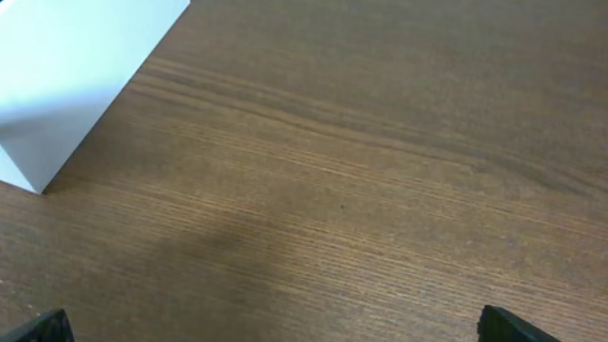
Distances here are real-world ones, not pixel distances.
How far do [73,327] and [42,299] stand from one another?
2.1 centimetres

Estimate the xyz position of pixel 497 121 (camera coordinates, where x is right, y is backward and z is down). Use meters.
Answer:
(0.131, -0.288, -0.034)

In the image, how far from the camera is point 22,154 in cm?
18.1

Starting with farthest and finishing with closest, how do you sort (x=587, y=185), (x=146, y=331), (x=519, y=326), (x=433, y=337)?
(x=587, y=185), (x=433, y=337), (x=146, y=331), (x=519, y=326)

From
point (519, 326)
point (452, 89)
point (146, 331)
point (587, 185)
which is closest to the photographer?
point (519, 326)

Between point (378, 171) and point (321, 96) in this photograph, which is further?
point (321, 96)

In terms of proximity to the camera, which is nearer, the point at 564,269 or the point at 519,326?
the point at 519,326

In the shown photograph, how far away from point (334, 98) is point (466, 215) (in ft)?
0.366

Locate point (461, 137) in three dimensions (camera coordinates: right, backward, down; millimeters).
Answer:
(103, -274, -22)

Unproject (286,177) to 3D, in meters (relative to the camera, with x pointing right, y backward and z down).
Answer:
(-0.011, -0.234, 0.004)

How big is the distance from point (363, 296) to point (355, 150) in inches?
3.65

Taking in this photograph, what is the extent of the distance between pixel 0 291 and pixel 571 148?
0.346 metres

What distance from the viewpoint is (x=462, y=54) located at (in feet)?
1.069

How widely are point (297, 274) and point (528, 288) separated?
12.2 centimetres

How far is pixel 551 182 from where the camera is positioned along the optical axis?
264 millimetres

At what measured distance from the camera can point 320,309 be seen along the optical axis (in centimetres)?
19.4

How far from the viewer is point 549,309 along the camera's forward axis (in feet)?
0.701

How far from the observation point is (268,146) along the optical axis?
0.245 metres

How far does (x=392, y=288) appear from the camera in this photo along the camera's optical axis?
20.6 cm

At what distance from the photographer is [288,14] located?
32.4 cm

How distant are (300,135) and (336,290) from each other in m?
0.100

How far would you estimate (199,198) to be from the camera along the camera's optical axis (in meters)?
0.217

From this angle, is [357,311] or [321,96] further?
[321,96]
